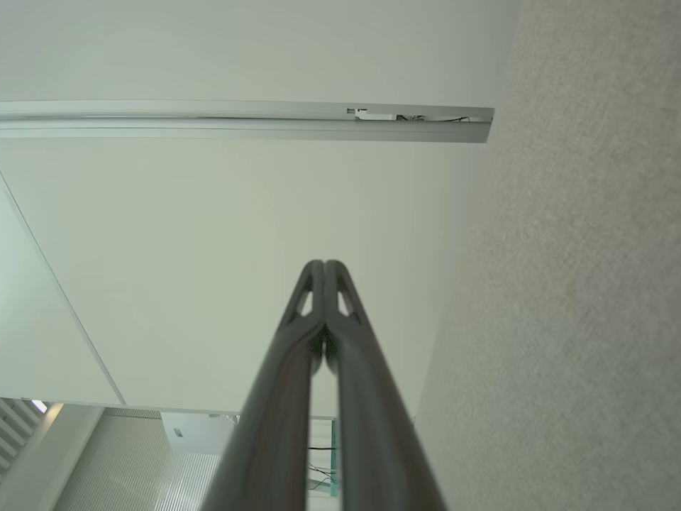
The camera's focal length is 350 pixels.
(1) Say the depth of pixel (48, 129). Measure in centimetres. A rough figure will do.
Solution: 63 centimetres.
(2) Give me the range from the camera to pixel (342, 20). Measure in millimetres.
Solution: 543 millimetres.
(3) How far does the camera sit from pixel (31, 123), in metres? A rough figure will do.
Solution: 0.63 metres.
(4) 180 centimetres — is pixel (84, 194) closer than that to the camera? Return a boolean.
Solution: True
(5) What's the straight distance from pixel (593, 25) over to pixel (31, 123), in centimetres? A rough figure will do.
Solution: 87 centimetres.
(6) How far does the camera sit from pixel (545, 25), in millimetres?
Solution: 246 millimetres.
